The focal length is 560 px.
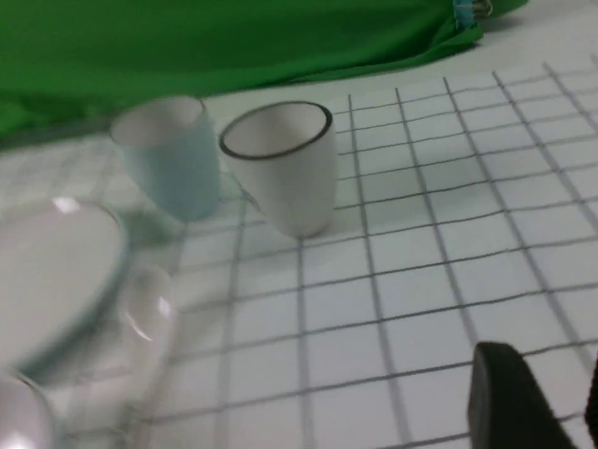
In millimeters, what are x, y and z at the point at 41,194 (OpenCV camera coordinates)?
(-223, -26, 517)

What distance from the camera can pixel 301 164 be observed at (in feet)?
1.167

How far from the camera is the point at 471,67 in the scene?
23.14 inches

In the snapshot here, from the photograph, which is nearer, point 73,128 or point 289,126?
point 289,126

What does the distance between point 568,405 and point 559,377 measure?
0.051ft

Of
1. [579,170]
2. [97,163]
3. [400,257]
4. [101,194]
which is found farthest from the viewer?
[97,163]

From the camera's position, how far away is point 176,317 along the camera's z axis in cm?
36.3

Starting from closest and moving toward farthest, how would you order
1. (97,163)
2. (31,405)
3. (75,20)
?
(31,405) < (97,163) < (75,20)

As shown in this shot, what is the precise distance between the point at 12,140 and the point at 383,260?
19.26 inches

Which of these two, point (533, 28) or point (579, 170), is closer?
point (579, 170)

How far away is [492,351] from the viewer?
0.101m

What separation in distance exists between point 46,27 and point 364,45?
0.336 meters

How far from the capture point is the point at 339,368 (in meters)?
0.302

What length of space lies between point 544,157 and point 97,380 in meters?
0.347

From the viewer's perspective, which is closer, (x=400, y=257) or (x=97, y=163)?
(x=400, y=257)

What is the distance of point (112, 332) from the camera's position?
14.30 inches

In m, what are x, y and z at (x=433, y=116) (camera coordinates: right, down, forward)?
(0.123, -0.098, 0.511)

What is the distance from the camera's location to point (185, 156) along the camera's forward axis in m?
0.425

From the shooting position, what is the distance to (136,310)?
1.175 ft

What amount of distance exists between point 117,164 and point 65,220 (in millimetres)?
94

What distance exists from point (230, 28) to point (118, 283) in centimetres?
33.7

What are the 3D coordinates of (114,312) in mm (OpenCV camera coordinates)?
(-119, 57, 379)

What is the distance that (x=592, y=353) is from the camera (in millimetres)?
272
